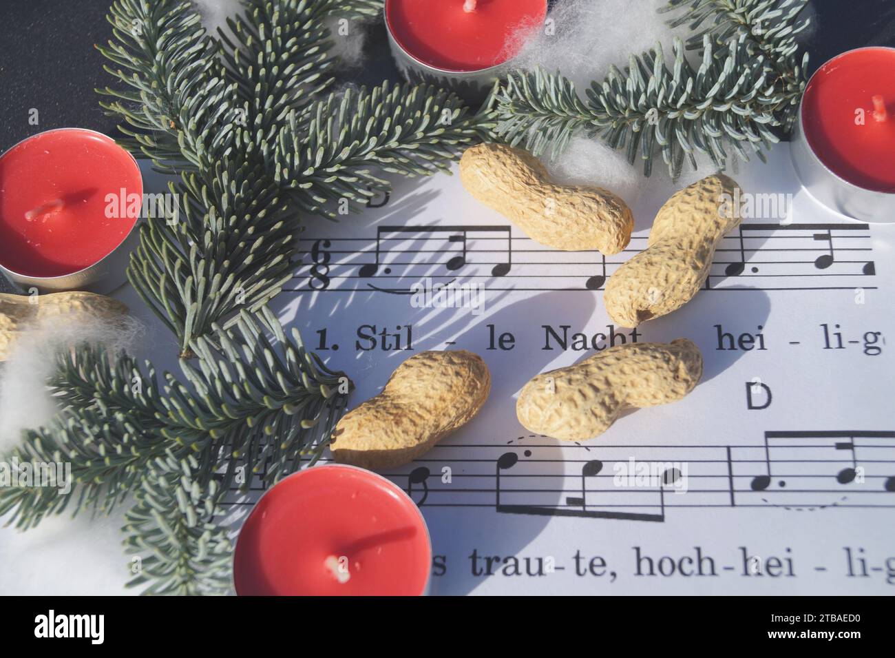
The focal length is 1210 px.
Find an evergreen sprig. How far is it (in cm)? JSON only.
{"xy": [373, 142], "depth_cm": 26.2}
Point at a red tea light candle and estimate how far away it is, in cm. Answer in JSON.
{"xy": [333, 538], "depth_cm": 23.7}
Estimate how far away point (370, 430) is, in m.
0.249
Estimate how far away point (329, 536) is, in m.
0.237
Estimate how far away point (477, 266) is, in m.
0.277
